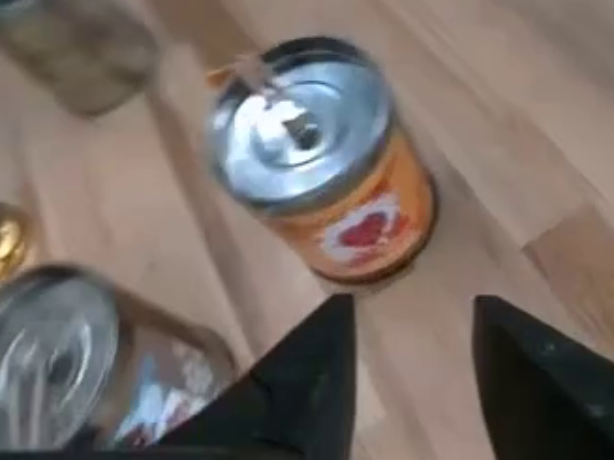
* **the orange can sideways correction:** 2.7 centimetres to the left
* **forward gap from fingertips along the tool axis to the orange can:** 11.8 centimetres
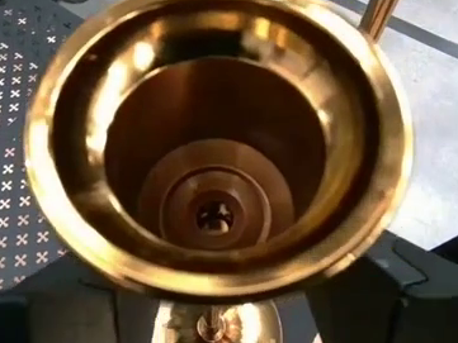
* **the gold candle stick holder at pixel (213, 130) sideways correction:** 0.6 centimetres to the left
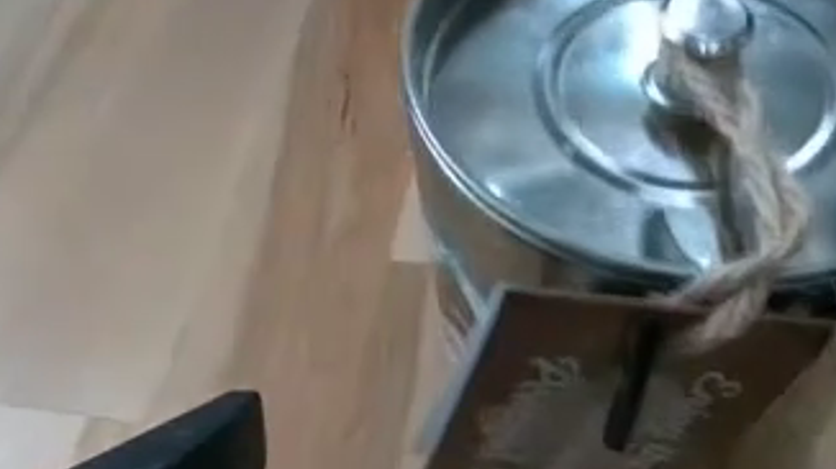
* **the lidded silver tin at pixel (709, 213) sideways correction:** 1.5 centimetres to the right
